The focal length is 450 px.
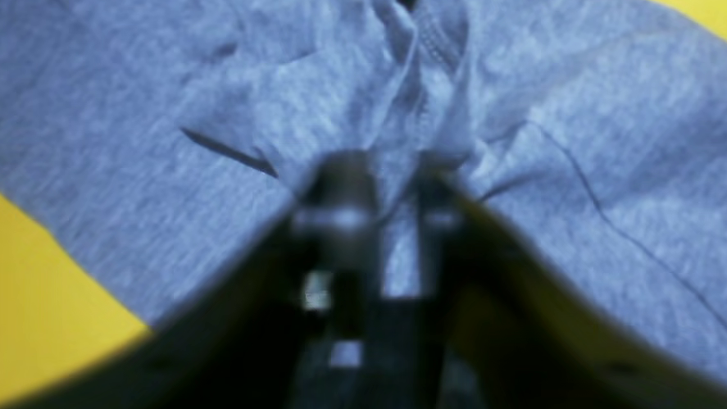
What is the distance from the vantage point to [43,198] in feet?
0.544

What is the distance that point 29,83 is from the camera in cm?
17.2

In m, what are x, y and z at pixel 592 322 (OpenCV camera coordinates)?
(0.034, 0.017, 0.065)

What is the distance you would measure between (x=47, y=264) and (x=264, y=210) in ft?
0.262

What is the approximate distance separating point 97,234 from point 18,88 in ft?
0.211

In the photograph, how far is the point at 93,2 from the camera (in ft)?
0.550

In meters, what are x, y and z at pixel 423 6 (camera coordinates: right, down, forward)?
(0.018, -0.060, 0.135)

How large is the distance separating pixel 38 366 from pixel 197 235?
0.236 ft

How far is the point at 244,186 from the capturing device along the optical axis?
0.165 m

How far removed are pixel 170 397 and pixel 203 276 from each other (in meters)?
0.113

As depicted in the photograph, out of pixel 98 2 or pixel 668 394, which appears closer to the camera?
pixel 668 394

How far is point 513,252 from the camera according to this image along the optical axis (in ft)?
0.266

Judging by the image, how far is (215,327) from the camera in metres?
0.068

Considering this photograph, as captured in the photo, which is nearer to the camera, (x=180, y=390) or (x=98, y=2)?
(x=180, y=390)

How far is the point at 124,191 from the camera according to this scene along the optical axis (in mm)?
165

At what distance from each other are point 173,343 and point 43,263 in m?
0.134

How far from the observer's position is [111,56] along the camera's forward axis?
169 millimetres

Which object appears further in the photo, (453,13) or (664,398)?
(453,13)

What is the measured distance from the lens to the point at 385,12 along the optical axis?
0.441ft

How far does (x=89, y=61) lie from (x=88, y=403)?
0.158 metres

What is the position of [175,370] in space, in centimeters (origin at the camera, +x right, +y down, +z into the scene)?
(-2.4, 2.1, 5.9)
